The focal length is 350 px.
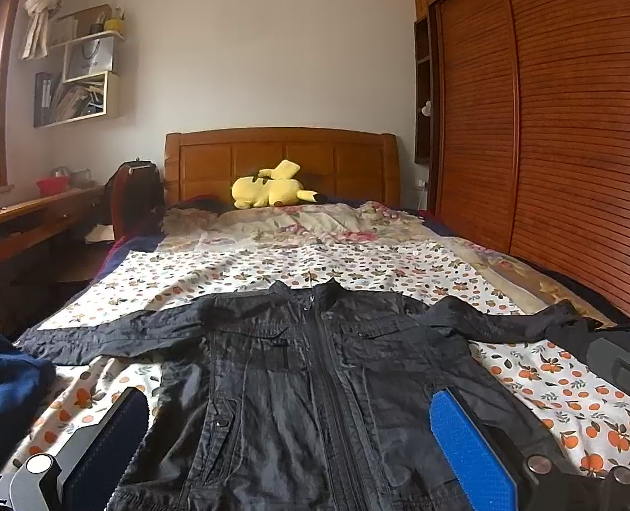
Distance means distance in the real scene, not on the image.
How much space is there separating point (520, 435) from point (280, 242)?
3.884 ft

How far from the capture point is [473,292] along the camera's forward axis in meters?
0.872

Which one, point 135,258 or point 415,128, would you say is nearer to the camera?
point 135,258

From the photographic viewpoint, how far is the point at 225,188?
6.640ft

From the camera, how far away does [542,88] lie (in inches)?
37.66

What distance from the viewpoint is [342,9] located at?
6.425 ft

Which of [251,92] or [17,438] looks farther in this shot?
[251,92]

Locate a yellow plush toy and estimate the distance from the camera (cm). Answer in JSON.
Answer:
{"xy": [273, 188], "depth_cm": 191.3}

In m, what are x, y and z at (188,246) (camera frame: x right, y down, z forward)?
(-0.514, -0.042, 1.354)

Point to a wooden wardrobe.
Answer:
[574,140]

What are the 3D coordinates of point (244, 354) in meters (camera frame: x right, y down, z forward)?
(-0.123, 0.173, 0.581)

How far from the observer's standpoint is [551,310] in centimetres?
65.3

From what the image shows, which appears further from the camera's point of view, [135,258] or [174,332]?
[135,258]

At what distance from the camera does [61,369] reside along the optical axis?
1.584ft

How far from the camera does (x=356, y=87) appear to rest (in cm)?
212.6

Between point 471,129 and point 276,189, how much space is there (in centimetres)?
109.0

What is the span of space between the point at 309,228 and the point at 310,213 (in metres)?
0.158

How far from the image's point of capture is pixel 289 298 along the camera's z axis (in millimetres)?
817

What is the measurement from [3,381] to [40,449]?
0.146m

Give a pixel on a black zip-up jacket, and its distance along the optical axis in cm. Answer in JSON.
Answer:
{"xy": [309, 399], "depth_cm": 46.0}
